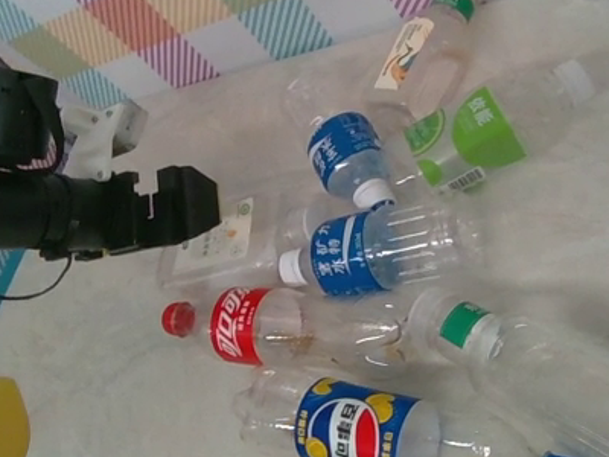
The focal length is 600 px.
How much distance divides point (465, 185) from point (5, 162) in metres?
0.330

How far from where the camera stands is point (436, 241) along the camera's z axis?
41.8 centimetres

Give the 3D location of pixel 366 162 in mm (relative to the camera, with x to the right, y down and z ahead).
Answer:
(51, -55, 493)

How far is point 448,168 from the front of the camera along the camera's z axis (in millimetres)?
444

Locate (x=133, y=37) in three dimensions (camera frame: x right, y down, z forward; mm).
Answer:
(-215, -240, 734)

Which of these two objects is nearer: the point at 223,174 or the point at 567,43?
the point at 567,43

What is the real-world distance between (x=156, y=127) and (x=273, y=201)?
0.335 metres

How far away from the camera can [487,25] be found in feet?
1.794

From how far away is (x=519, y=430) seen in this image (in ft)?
1.253

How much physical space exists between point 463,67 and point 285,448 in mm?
358

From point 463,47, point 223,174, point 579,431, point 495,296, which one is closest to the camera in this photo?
point 579,431

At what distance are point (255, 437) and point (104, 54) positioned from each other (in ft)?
1.825

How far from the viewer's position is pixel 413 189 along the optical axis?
46.5 cm

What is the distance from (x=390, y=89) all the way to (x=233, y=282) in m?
0.214

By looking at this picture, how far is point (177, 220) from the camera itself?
475 mm

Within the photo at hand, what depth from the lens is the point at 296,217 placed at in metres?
0.511

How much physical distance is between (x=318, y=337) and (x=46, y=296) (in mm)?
430

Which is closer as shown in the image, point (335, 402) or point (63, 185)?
point (335, 402)

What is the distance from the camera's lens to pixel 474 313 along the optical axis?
38.6cm

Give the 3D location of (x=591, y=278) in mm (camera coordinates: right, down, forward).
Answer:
(190, 32, 396)

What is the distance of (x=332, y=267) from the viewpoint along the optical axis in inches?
17.64

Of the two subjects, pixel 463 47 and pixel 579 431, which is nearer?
pixel 579 431

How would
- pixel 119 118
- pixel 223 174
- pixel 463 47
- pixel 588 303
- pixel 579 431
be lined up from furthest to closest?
pixel 223 174
pixel 463 47
pixel 119 118
pixel 588 303
pixel 579 431
